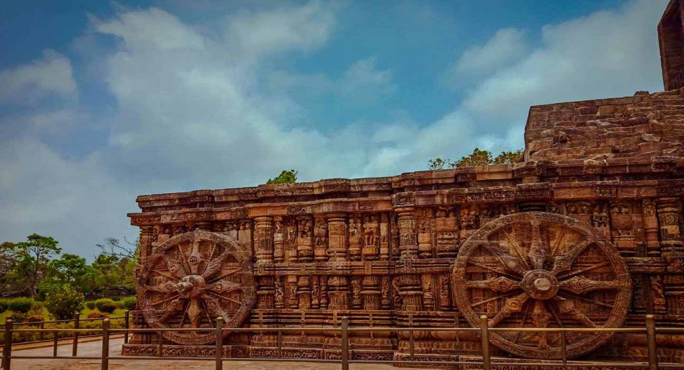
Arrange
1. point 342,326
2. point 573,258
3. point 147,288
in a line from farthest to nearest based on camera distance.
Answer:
point 147,288, point 573,258, point 342,326

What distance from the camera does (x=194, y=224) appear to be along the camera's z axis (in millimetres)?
10617

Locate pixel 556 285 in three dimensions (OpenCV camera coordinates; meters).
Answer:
(3.32, 1.55, 7.82)

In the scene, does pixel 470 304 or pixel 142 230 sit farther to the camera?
pixel 142 230

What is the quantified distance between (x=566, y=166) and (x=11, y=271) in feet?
122

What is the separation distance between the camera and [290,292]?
9719 mm

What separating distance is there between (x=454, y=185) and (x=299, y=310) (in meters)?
3.72

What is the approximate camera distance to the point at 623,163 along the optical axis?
8.39 m

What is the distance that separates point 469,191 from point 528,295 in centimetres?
194

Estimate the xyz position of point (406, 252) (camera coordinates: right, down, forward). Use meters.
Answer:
(1.14, 1.20, 8.88)

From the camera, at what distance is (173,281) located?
10.3m

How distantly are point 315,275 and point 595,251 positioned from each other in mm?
4878

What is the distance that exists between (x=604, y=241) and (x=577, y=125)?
2.99 metres

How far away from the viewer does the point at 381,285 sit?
9336 millimetres

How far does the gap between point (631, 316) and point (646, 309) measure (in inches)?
10.1

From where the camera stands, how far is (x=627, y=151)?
9.42 meters

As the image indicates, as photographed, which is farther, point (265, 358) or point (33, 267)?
point (33, 267)

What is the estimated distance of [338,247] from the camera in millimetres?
9531

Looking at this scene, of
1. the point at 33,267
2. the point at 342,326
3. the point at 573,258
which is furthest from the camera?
the point at 33,267

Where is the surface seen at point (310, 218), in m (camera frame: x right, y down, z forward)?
(-0.63, 0.66, 9.92)

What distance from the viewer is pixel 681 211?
8070 millimetres

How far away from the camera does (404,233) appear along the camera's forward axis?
898cm

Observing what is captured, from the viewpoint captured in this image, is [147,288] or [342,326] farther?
[147,288]
